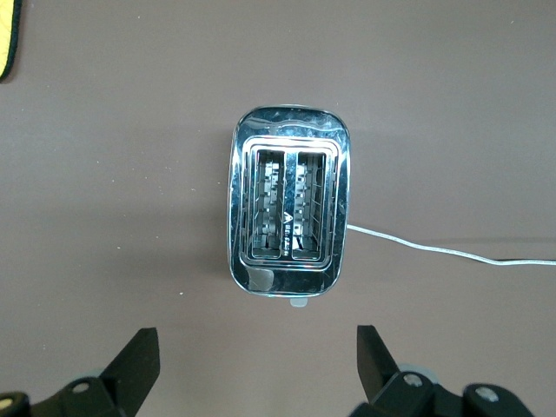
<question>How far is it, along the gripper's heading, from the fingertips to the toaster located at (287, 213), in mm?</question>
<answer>About 269 mm</answer>
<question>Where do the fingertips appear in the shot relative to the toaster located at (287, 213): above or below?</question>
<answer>Below</answer>
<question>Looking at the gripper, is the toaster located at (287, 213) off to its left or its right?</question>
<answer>Right</answer>
